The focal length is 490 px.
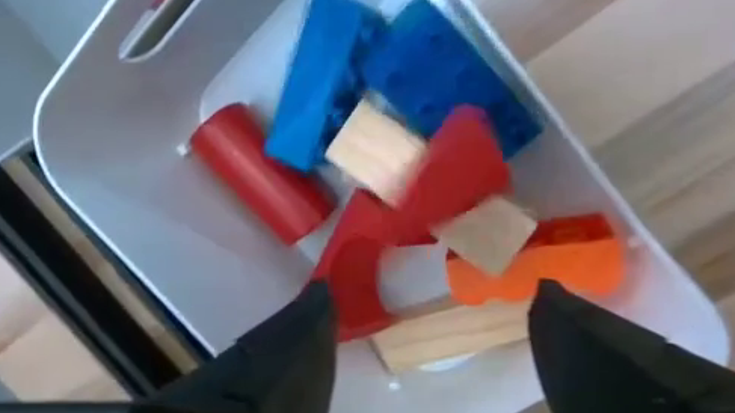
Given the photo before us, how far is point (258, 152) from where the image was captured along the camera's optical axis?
0.20 m

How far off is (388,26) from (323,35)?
0.02 m

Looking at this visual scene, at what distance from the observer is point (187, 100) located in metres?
0.21

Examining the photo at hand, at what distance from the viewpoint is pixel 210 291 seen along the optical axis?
17.9 cm

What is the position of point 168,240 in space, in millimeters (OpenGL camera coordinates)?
(-71, -12, -178)

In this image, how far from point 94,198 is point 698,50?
22.1 centimetres

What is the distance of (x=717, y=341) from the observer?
129 millimetres

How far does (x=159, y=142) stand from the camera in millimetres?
194

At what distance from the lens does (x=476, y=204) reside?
168 millimetres

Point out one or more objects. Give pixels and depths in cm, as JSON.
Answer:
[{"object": "white tray", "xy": [126, 157], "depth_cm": 18.0}, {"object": "red cylinder", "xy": [258, 172], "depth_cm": 20.3}, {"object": "orange brick", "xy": [562, 253], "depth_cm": 17.2}, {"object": "pale tan bar", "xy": [450, 333], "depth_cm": 21.3}]

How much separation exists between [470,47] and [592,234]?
80 mm

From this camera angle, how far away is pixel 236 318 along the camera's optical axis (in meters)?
0.18

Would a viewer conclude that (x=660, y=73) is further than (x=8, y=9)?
No

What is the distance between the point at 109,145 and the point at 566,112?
0.567ft

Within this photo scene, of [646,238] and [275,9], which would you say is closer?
[646,238]

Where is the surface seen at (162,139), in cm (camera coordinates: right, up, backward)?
(-8.1, 2.6, -19.6)

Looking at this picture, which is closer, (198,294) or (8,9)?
(198,294)

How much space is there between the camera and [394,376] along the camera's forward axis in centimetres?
22.2
